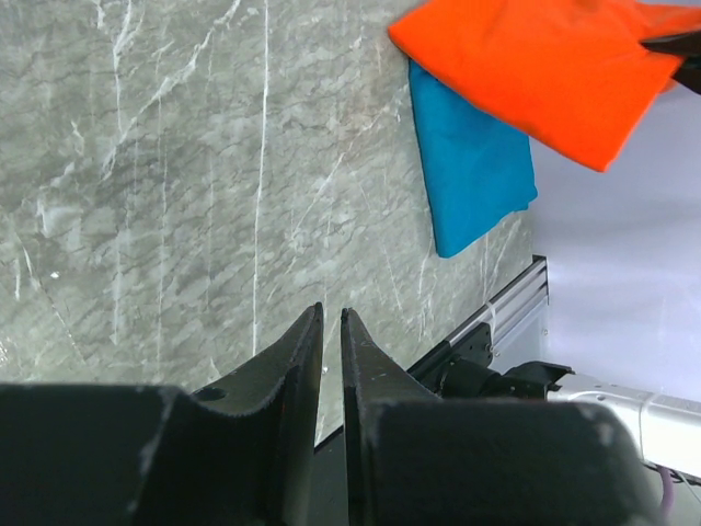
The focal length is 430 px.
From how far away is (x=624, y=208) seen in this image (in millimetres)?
588

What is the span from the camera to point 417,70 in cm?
42.6

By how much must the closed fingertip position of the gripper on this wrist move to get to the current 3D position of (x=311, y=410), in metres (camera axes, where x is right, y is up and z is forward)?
(-0.005, -0.025, -0.022)

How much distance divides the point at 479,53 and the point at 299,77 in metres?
0.169

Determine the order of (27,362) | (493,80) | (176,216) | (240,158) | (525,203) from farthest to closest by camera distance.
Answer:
(525,203) > (493,80) > (240,158) > (176,216) > (27,362)

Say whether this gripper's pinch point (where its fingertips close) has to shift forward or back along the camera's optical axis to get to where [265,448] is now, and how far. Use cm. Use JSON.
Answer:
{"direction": "back", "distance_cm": 8.6}

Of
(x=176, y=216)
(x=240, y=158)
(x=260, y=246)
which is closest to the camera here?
(x=176, y=216)

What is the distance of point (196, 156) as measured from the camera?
30.7 cm

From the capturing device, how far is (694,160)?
1.665 feet

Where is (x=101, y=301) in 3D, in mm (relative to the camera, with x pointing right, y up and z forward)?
(-163, -24, 280)

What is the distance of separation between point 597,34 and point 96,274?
17.34 inches

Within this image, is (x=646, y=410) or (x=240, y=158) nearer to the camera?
(x=240, y=158)

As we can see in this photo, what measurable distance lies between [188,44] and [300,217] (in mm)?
154

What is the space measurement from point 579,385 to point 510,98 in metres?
0.291

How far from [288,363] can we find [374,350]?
0.071 ft

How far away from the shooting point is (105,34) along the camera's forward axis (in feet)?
0.849

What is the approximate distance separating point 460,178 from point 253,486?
0.449 m

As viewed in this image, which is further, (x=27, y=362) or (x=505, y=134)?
(x=505, y=134)

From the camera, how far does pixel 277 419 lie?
2.81 inches

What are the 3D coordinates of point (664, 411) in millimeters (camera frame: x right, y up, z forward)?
(275, -127, 370)

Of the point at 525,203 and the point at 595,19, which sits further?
the point at 525,203

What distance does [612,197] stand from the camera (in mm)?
593

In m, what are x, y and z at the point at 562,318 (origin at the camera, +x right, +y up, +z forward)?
(0.370, -0.091, 0.738)

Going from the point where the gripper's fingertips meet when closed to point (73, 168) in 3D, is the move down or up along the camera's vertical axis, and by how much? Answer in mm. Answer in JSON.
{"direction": "up", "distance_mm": 77}

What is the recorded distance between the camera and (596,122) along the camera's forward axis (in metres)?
0.361

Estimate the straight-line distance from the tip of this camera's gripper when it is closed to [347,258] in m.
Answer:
0.272

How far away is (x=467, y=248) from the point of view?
0.556 meters
